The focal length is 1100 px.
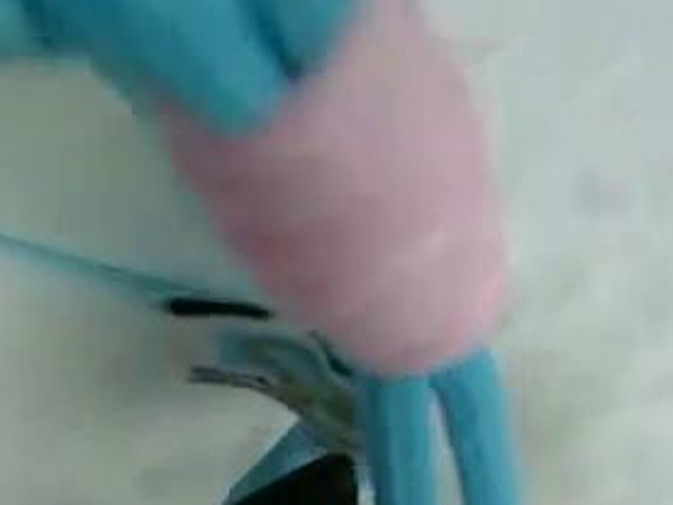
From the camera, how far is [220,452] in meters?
0.194

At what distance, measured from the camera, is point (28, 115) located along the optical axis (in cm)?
23.2

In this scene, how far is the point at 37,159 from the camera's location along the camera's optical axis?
227 millimetres

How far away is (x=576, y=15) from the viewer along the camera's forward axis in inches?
9.28

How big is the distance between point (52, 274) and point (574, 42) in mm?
116

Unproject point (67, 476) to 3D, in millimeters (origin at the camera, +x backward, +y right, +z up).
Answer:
(-193, -47, -39)

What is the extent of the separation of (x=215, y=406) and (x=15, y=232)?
0.179 ft

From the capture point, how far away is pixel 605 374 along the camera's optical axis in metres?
0.195

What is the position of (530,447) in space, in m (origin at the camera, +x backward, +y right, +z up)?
(-0.189, 0.034, -0.034)

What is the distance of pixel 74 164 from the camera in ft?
0.741

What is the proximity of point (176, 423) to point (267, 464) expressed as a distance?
0.019 meters

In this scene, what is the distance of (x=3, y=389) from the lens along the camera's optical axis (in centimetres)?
20.3

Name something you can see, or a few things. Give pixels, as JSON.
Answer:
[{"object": "pink sleeve", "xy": [357, 203]}]

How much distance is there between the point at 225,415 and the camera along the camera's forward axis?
19.7cm
